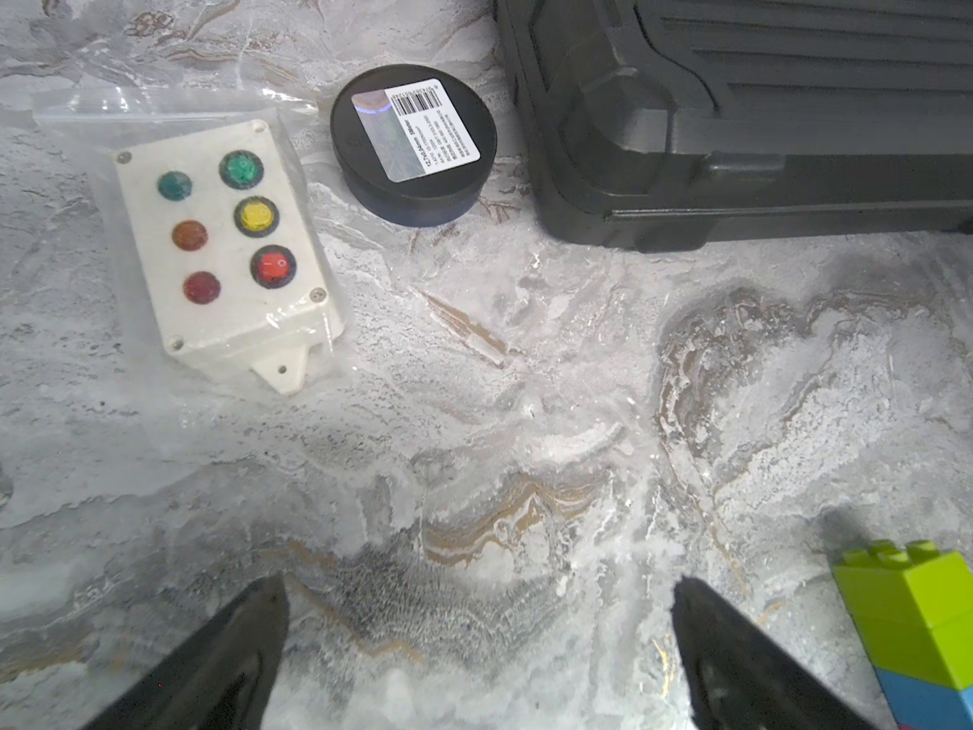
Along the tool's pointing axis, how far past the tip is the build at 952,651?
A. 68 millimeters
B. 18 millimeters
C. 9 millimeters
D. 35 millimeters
D.
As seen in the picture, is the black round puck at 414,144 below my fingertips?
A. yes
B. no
B.
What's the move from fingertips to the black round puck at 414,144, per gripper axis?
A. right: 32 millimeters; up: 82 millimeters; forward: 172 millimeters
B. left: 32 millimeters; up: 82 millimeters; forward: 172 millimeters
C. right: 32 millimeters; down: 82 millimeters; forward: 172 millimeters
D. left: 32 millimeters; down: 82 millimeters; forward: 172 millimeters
B.
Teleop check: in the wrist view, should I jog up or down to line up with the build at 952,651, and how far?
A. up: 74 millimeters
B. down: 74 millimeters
B.
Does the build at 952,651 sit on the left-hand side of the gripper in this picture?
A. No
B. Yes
A.
